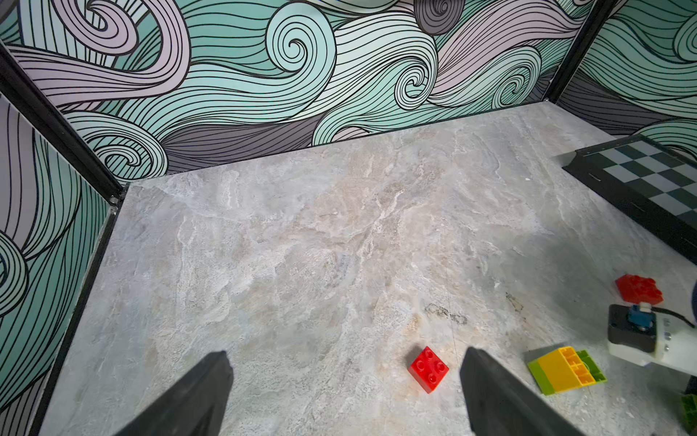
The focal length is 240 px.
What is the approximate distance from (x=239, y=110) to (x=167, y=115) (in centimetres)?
13.6

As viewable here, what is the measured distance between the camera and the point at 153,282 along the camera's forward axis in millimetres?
372

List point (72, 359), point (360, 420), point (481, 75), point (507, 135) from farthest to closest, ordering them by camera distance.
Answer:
point (481, 75), point (507, 135), point (72, 359), point (360, 420)

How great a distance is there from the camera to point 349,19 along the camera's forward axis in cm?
48.2

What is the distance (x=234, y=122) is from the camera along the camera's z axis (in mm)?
537

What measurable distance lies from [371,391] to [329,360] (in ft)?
0.191

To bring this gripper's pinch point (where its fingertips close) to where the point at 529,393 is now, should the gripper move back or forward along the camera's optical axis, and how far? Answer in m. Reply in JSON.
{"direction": "back", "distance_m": 0.024}

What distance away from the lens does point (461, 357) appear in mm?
303

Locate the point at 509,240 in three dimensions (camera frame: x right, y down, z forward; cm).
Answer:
(27.9, 2.9, 41.3)

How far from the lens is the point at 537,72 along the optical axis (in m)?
0.708

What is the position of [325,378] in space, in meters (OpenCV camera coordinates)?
(-0.023, 0.175, 0.292)

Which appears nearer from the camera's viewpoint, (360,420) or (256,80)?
(360,420)

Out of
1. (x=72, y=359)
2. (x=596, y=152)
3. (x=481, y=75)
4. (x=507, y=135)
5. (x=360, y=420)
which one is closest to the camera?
(x=360, y=420)

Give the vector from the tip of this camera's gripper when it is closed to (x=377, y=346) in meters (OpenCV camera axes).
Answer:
(0.042, 0.098, 0.218)

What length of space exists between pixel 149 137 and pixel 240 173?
0.191 meters

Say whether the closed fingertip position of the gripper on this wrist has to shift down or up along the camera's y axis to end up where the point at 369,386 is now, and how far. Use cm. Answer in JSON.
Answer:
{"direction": "down", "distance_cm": 13.0}

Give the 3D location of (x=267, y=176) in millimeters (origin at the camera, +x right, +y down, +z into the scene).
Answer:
(-163, -90, 520)

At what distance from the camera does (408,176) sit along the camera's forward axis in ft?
1.702

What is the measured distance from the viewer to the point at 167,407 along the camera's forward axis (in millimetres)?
67

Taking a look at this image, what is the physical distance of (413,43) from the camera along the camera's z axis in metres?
0.548

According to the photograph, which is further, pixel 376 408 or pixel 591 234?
pixel 591 234

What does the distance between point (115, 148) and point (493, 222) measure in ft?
2.445

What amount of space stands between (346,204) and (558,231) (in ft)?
1.226

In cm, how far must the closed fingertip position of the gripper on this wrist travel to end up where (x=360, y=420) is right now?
23.0

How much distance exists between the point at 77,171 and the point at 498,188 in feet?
2.648

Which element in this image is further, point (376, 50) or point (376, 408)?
point (376, 50)

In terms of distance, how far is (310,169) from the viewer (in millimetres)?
534
